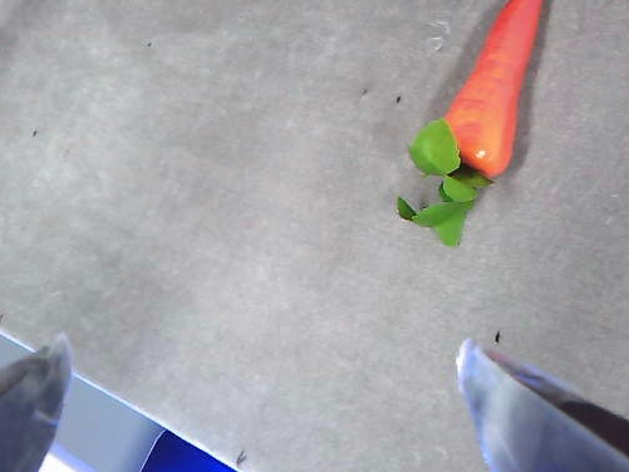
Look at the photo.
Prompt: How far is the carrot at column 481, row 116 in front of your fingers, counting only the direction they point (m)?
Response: Approximately 0.207 m.

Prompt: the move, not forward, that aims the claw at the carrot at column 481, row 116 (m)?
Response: 0.119 m to the right, 0.026 m up.

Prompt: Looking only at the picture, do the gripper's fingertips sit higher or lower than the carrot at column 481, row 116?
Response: Lower.

